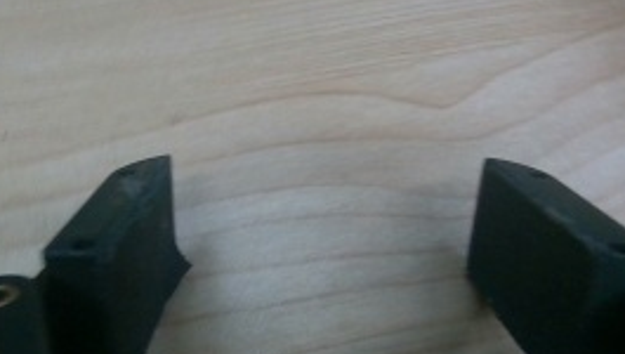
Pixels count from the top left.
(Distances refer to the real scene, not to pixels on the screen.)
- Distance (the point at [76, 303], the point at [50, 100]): 8.5 cm
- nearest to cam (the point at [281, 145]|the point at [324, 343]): the point at [324, 343]
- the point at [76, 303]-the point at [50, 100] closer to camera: the point at [76, 303]
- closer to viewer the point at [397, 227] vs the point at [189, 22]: the point at [397, 227]
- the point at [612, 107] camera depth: 12.9 cm
